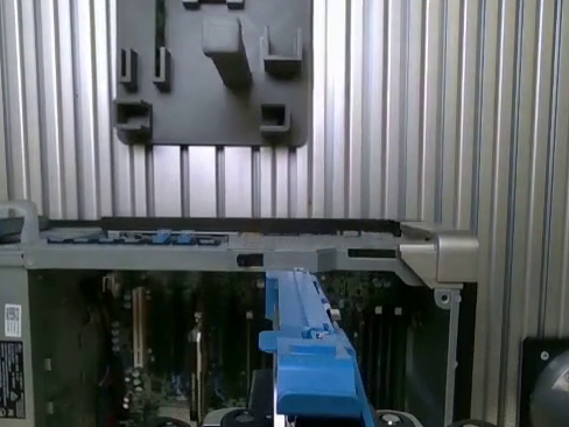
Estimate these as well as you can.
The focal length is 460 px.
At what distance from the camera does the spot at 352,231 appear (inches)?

19 in

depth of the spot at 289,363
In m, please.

0.11 m

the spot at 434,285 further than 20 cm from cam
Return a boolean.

true

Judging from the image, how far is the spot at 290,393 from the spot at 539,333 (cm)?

51 cm

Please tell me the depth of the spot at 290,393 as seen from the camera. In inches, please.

4 in

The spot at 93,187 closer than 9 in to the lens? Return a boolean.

false

